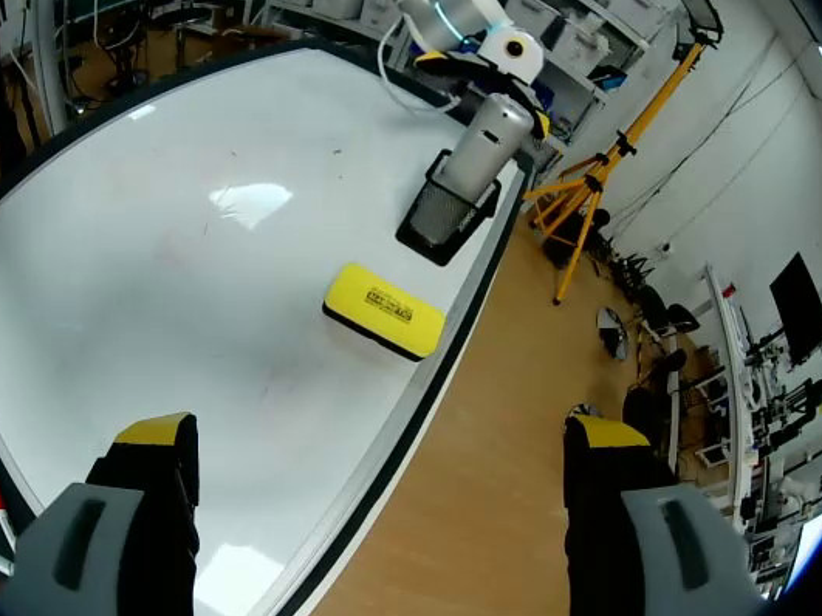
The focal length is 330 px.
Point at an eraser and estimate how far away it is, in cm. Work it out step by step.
Location: (381, 310)
Edges: (331, 282), (437, 343)
Size in the image = √((437 - 331)² + (343 - 282)²) = 122 px
True size ≈ 11.1 cm
Depth = focal length × true size / size in the image = 330 × 11.1 / 122 = 30.0 cm
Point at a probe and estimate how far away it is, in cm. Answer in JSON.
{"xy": [489, 150], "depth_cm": 28.0}
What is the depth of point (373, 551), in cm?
76.5
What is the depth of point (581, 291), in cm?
177.8
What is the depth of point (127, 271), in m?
0.25
